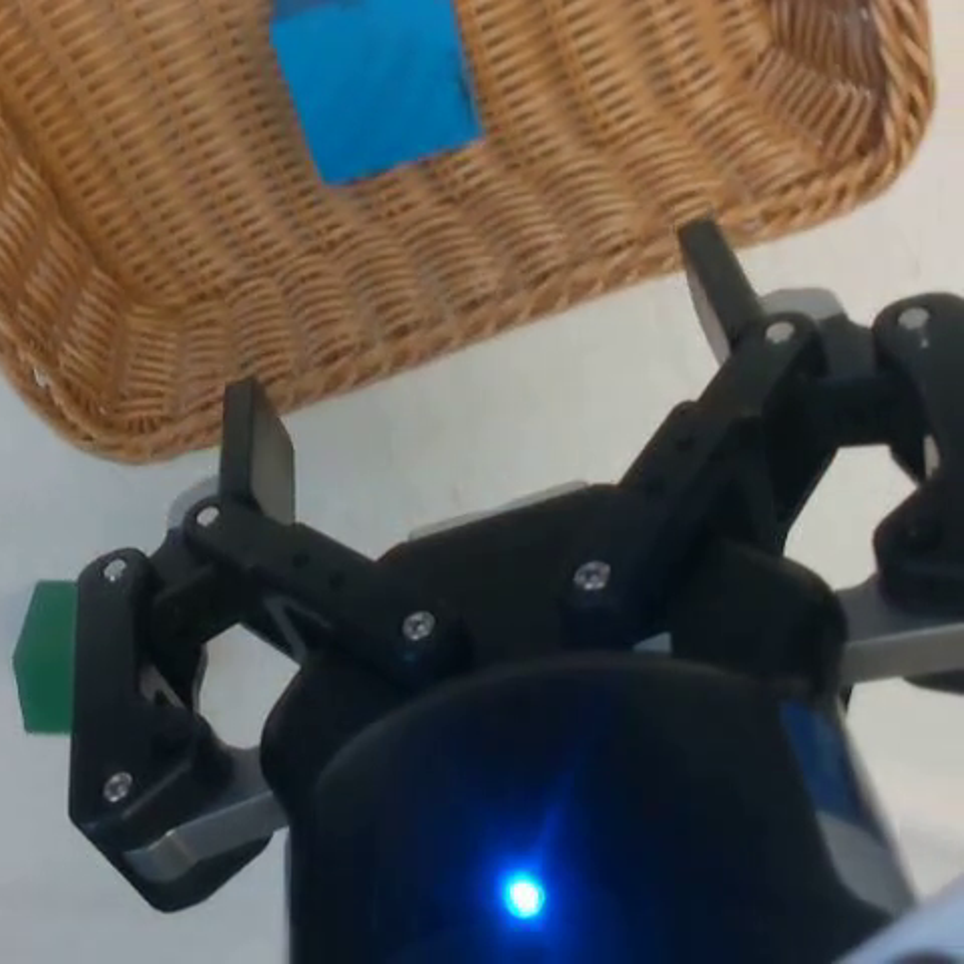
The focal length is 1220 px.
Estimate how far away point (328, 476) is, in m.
0.515
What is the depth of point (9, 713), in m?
0.612
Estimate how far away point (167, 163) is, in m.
0.420
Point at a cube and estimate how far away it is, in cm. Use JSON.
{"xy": [374, 87], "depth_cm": 34.9}
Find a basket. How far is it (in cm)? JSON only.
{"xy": [41, 242], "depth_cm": 42.2}
